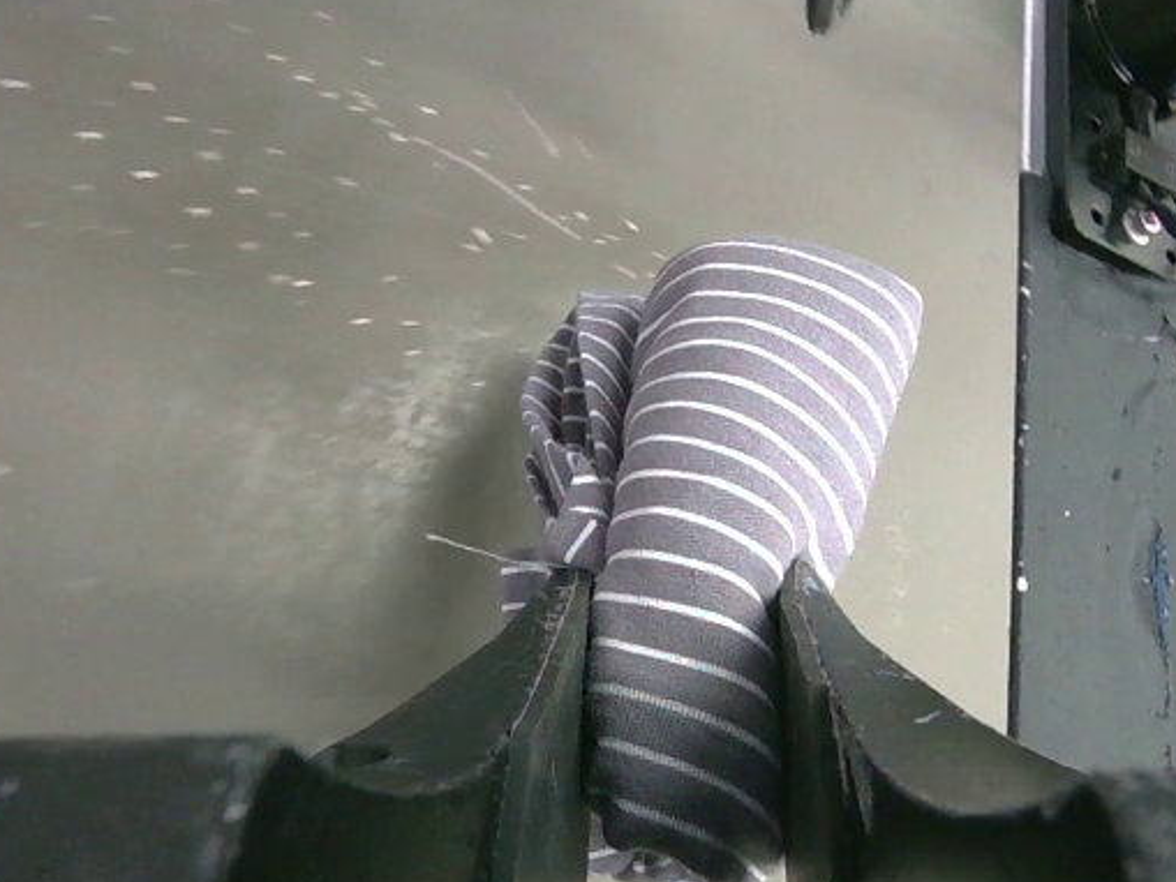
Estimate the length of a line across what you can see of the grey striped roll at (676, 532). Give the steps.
Real size ≈ 9.7 cm
Edges: (596, 832), (755, 238)
Apparent size = √((755 - 596)² + (832 - 238)²) = 615 px
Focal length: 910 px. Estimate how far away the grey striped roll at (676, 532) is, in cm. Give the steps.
Distance from the camera = focal length × real size / apparent size = 910 × 9.7 / 615 = 14.4 cm
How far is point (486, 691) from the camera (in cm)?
9.2
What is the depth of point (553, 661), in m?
0.100
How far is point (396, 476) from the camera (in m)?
0.193
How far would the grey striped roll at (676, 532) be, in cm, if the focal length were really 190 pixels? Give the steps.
Distance from the camera = focal length × real size / apparent size = 190 × 9.7 / 615 = 3.0 cm
